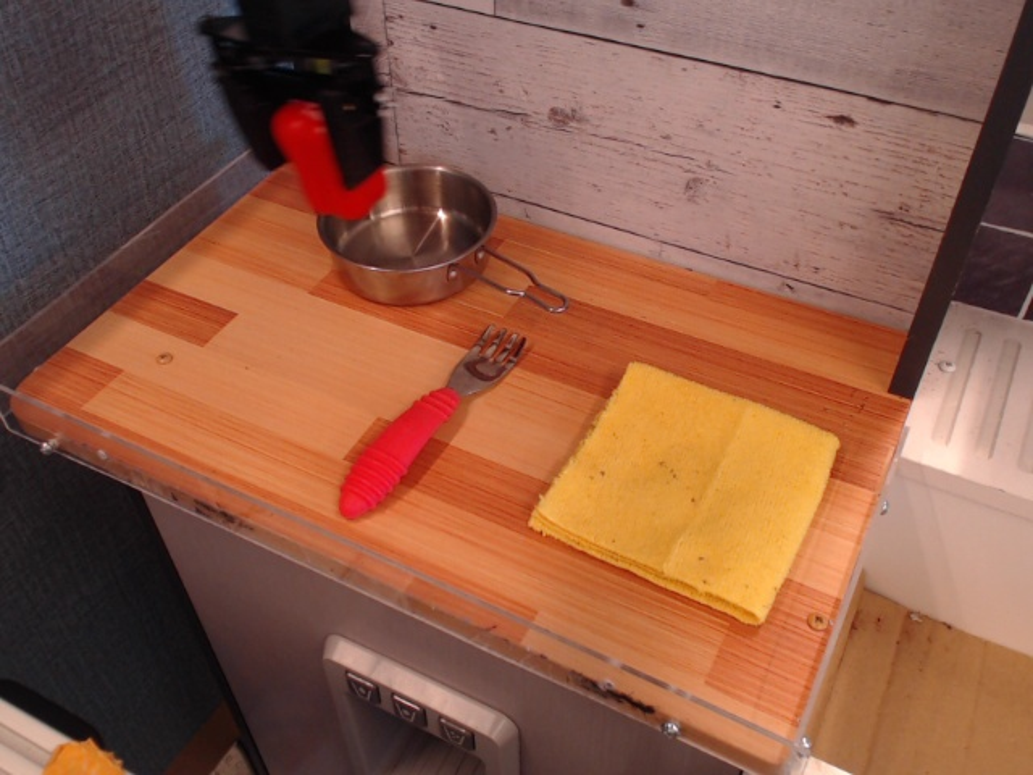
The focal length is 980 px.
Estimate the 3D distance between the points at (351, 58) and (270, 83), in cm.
5.9
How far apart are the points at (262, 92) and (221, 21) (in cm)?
3.7
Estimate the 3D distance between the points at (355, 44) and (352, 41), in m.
0.004
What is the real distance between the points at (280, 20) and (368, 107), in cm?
5.0
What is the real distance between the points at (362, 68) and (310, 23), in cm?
3.5
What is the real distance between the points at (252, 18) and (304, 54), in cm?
2.7
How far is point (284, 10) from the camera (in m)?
0.409
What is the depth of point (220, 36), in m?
0.441
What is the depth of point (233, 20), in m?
0.452
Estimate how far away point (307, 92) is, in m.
0.438
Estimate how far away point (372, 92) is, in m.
0.418
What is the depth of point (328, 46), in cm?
41.6
